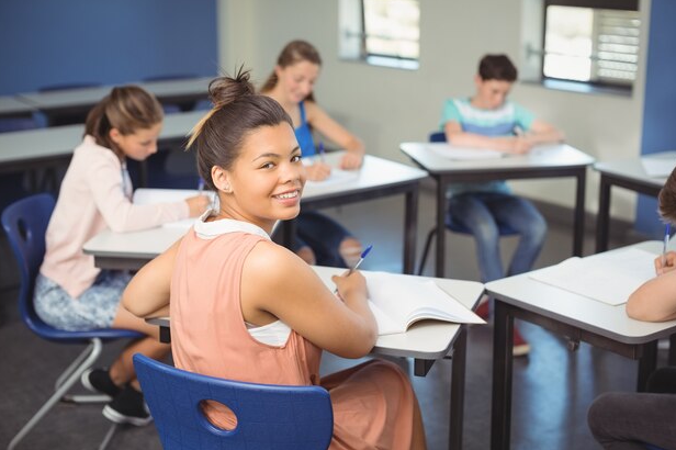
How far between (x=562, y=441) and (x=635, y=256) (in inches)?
29.1

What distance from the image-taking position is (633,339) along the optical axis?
7.19ft

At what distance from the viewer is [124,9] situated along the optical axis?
7.72 m

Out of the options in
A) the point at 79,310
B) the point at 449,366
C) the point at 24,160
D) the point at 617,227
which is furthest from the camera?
the point at 617,227

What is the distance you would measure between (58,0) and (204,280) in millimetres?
6076

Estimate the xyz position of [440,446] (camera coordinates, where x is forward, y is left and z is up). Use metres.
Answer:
(3.10, -0.33, -0.72)

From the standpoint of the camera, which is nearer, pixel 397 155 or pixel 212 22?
pixel 397 155

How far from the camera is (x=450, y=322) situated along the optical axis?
2265mm

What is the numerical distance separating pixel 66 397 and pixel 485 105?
7.30 ft

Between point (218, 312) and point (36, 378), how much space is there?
2.04m

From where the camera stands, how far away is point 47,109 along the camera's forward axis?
5.87 meters

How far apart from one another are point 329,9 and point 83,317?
4.75m

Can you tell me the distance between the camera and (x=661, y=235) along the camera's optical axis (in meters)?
5.00

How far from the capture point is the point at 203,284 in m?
1.94

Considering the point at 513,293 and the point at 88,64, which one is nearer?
the point at 513,293

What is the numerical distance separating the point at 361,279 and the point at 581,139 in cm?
346

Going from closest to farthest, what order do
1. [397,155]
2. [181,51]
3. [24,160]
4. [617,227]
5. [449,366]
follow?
[449,366], [24,160], [617,227], [397,155], [181,51]

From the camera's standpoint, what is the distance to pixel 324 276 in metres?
2.56

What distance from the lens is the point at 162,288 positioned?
7.17 feet

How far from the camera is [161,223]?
3.13m

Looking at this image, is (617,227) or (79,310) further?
(617,227)

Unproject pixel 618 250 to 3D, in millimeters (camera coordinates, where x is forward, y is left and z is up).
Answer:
(2822, -825, -76)

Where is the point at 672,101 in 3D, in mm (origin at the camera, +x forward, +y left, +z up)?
(4898, -1707, 631)
